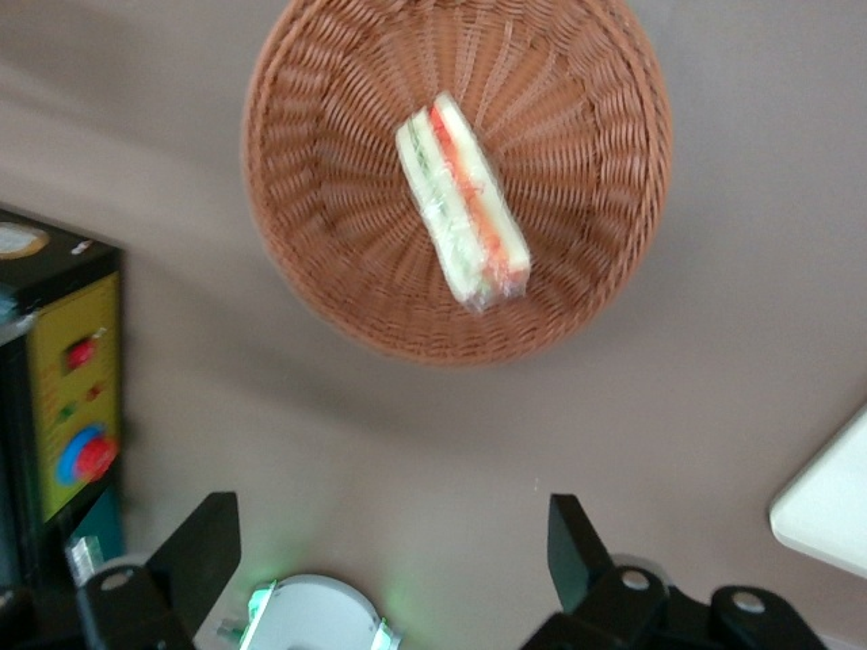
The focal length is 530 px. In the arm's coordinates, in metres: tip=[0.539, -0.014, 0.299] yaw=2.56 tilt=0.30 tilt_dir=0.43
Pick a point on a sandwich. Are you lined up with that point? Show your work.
Sandwich: pixel (459, 218)
Where the gripper would land: (461, 305)
Offset right in the picture ≈ -0.005 m
Offset up in the picture ≈ 0.046 m
Picture right, in the arm's axes = (cos(yaw), sin(yaw)) = (cos(2.56), sin(2.56)) = (-0.836, 0.549)
Picture up, in the arm's axes = (-sin(yaw), cos(yaw)) = (-0.549, -0.836)
Move = offset right * picture right + offset up * picture up = -0.005 * (-0.836, 0.549) + 0.046 * (-0.549, -0.836) = (-0.021, -0.041) m
Goal = tip + move = (0.539, -0.014) + (-0.021, -0.041) = (0.518, -0.055) m
Length of the move = sqrt((-0.021)^2 + (-0.041)^2) = 0.046 m
Lined up (within 0.02 m)? 0.046 >= 0.02, so no
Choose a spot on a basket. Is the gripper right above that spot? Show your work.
Basket: pixel (327, 163)
Where the gripper would land: (461, 305)
Offset right in the picture ≈ -0.119 m
Offset up in the picture ≈ 0.068 m
Picture right, in the arm's axes = (cos(yaw), sin(yaw)) = (cos(2.56), sin(2.56)) = (-0.836, 0.549)
Picture up, in the arm's axes = (-sin(yaw), cos(yaw)) = (-0.549, -0.836)
Move = offset right * picture right + offset up * picture up = -0.119 * (-0.836, 0.549) + 0.068 * (-0.549, -0.836) = (0.062, -0.122) m
Goal = tip + move = (0.539, -0.014) + (0.062, -0.122) = (0.601, -0.136) m
Length of the move = sqrt(0.062^2 + (-0.122)^2) = 0.137 m
Lined up (within 0.02 m)? 0.137 >= 0.02, so no
